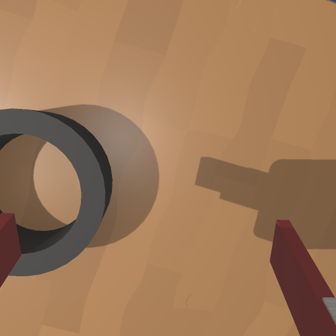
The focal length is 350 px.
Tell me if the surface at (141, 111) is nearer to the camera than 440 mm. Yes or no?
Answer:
Yes.
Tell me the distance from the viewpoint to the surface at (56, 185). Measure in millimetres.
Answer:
265 mm, roughly.
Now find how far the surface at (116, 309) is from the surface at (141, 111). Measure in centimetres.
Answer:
About 15.8 cm, straight-line.
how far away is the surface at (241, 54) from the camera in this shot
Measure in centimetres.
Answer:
Approximately 26.1 cm.
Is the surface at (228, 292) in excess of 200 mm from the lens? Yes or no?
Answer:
Yes.
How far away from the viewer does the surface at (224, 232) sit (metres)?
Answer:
Its depth is about 0.278 m.
